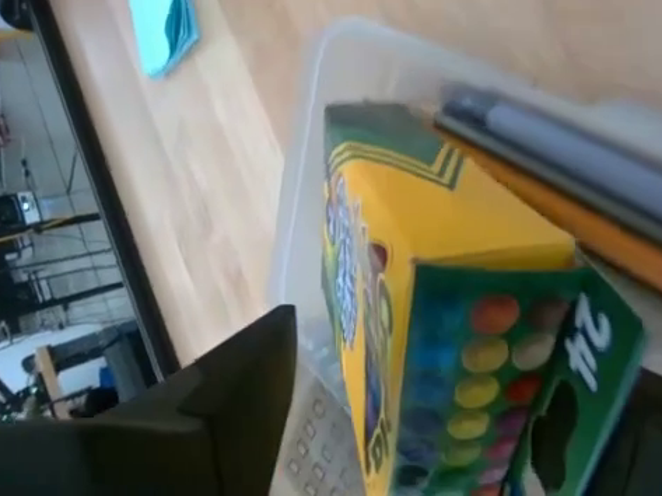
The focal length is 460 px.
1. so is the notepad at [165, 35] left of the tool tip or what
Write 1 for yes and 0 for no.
1
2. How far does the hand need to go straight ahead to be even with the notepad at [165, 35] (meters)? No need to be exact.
0.22 meters
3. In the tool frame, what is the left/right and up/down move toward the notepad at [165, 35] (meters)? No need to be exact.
left: 0.13 meters, then up: 0.08 meters
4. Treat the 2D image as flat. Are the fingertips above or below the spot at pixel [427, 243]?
below
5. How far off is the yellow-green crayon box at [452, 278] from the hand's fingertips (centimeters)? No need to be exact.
5 centimeters
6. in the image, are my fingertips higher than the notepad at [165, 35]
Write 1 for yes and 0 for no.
0
